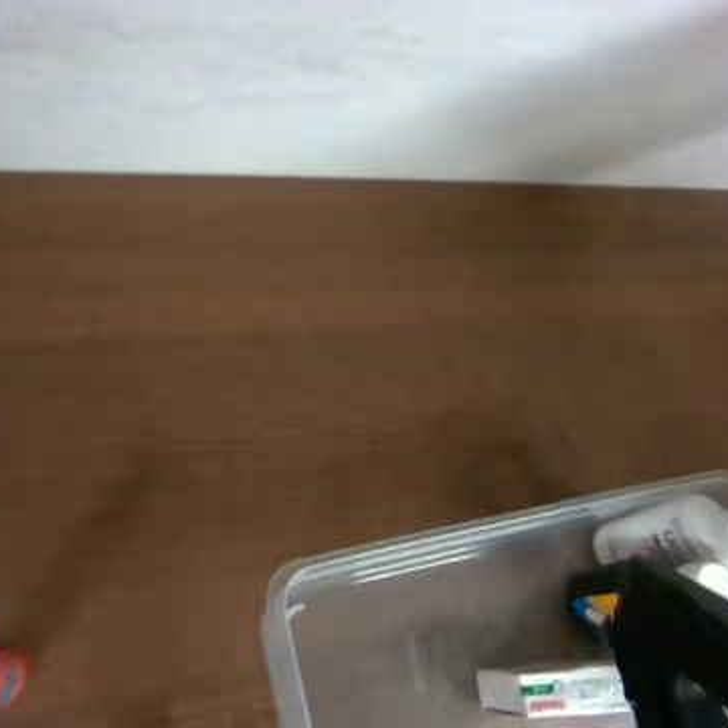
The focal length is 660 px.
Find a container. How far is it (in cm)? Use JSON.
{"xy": [397, 613], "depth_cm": 42.9}
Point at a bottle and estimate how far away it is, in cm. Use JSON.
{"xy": [686, 528], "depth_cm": 39.5}
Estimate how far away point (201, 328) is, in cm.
48.7
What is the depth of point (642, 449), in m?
0.528
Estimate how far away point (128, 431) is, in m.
0.442
